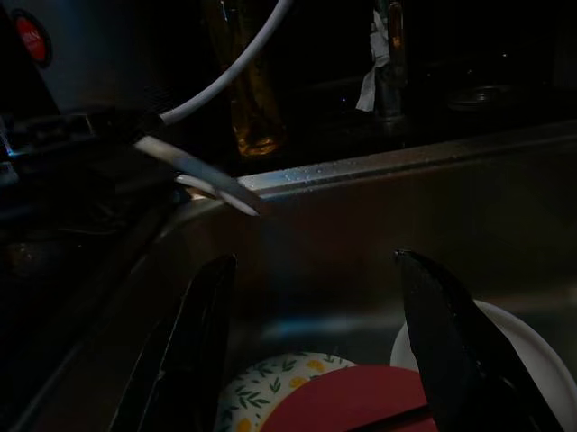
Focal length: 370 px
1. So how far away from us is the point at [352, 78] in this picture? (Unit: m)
It's 0.441 m away.
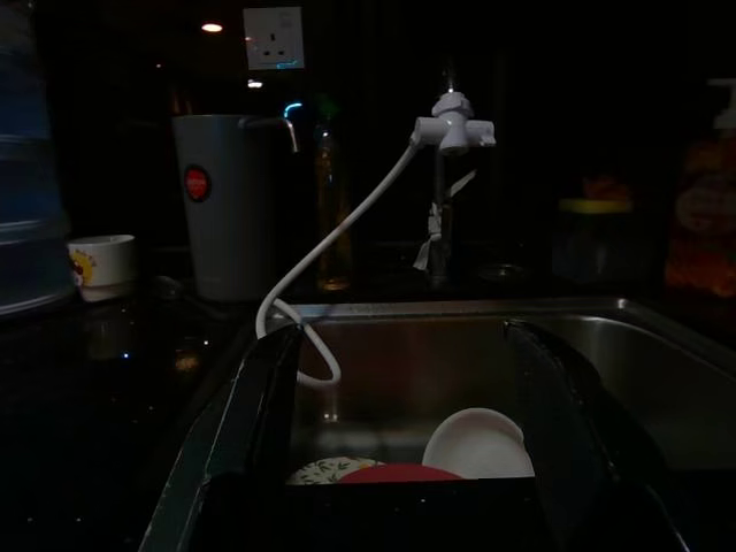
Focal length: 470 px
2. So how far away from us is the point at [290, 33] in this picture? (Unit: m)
It's 0.665 m away.
